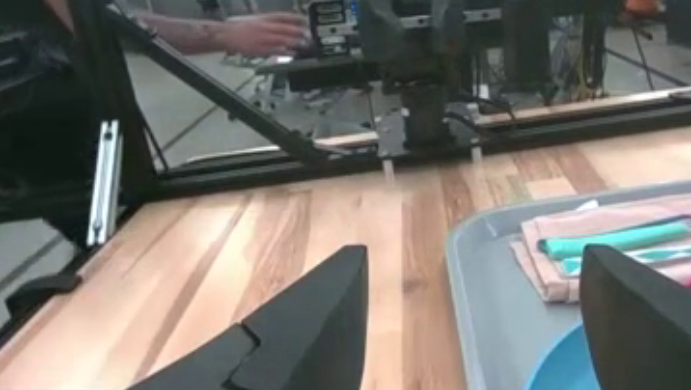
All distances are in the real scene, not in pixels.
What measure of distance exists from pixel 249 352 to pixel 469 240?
1.545 ft

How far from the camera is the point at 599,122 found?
2.422ft

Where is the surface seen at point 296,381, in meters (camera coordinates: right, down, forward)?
(-0.005, 0.019, 0.066)

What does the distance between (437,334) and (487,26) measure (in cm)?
30.7

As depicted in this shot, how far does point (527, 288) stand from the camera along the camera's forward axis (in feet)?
1.50

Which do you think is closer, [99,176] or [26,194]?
[99,176]

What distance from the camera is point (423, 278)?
507 millimetres

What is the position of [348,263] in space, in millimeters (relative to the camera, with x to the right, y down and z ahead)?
(1, 10, 97)

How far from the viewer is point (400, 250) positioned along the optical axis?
564 millimetres

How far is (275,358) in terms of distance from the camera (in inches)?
2.67

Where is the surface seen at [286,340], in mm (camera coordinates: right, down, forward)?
(-6, 16, 72)

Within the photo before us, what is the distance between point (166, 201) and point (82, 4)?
250 millimetres

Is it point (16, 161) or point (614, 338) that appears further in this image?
point (16, 161)

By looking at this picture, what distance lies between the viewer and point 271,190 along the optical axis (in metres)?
0.79

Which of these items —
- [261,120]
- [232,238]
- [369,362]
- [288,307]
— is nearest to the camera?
[288,307]

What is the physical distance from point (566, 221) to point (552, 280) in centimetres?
9.2

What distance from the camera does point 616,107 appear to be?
2.557ft

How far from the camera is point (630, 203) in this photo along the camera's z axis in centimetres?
52.3

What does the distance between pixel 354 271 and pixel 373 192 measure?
2.029 feet

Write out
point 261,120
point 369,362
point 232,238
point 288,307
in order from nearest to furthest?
1. point 288,307
2. point 369,362
3. point 232,238
4. point 261,120

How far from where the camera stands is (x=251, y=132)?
0.86 m

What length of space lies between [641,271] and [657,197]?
0.49 metres
